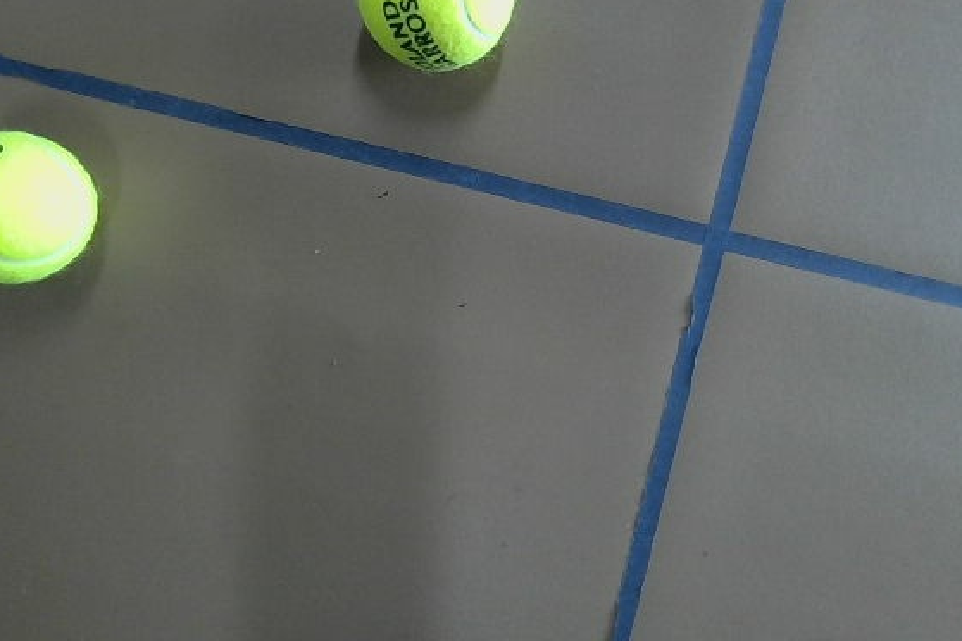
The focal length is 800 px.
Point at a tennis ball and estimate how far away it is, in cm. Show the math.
Position in the image: (11, 197)
Edge pixels: (12, 131), (12, 283)
Span in pixels = 283 - 131 = 152 px
Physical span ≈ 6.5 cm
Distance from the camera = focal length · physical span / span in pixels = 800 · 6.5 / 152 = 34.2 cm
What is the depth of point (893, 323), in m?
0.376
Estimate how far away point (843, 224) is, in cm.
37.8
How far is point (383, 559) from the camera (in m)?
0.380
